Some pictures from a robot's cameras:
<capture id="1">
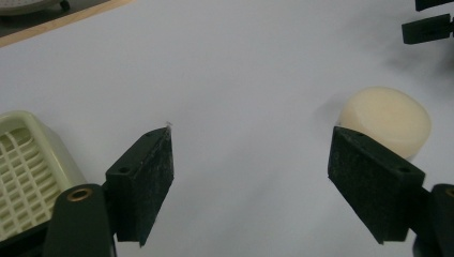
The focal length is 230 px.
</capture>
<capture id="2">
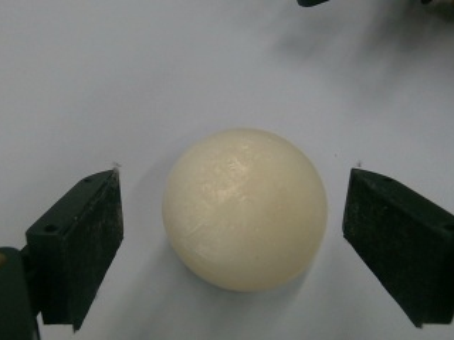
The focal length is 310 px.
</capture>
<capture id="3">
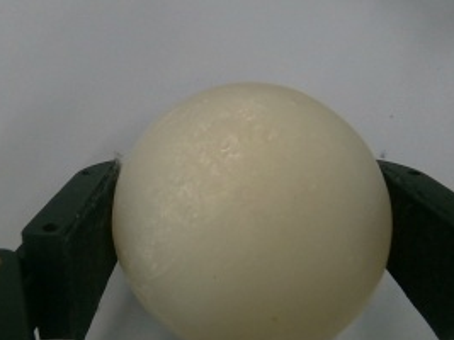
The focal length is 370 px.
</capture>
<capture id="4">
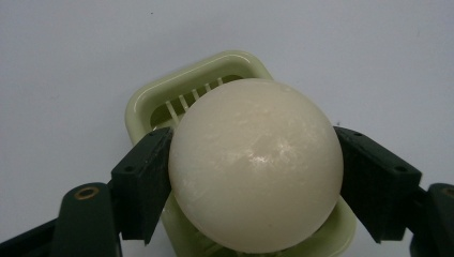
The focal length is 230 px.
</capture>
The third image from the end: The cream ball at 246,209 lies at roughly 11.3 cm from the camera.
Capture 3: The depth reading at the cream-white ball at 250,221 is 7.2 cm.
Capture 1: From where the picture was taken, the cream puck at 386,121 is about 18.1 cm away.
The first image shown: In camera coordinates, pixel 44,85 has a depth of 25.9 cm.
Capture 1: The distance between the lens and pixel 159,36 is 31.1 cm.
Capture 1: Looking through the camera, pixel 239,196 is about 18.3 cm away.
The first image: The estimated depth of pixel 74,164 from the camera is 19.5 cm.
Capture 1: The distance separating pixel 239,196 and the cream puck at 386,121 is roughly 13.0 cm.
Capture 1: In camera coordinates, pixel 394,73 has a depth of 26.5 cm.
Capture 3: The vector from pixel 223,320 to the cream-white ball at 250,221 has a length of 2.0 cm.
